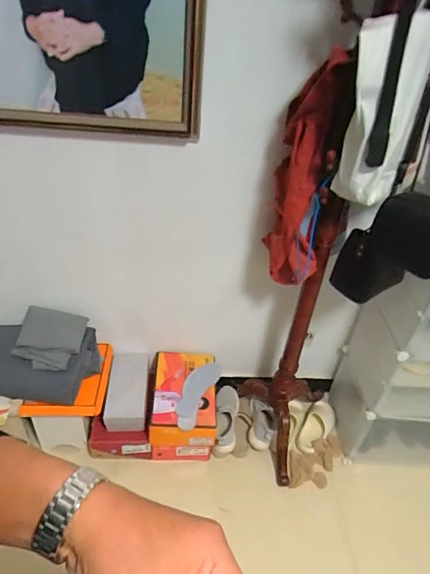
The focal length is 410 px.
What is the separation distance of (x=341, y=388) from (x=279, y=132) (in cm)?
96.2

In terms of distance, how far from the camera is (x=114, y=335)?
62.52 inches

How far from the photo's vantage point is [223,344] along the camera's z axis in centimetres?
161.0

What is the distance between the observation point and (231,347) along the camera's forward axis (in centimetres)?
161.1

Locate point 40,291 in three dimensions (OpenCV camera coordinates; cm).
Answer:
(-64.1, 1.6, 151.0)

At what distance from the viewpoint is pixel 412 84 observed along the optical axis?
80.1 cm

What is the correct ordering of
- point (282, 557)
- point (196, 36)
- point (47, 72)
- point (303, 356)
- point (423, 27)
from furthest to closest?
point (303, 356)
point (282, 557)
point (47, 72)
point (196, 36)
point (423, 27)

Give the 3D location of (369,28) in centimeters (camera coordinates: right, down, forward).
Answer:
(28.6, -47.7, 75.9)

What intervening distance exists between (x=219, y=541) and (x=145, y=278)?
1.300 meters

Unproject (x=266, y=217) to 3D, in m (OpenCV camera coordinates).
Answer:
(0.162, -0.217, 1.288)

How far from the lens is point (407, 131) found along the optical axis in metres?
0.841

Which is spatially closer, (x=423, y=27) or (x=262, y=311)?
(x=423, y=27)

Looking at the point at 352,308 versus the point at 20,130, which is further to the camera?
the point at 352,308

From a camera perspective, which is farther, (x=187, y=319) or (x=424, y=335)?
(x=187, y=319)

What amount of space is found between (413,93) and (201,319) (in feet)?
3.364

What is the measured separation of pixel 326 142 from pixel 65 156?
0.723 meters

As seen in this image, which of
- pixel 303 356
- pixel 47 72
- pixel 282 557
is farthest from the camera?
pixel 303 356

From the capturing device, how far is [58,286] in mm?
1513

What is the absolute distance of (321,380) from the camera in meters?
1.765

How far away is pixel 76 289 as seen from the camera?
1527 mm

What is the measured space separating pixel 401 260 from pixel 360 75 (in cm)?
45.1

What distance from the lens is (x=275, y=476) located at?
1.481 metres

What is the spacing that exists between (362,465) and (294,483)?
26.2cm
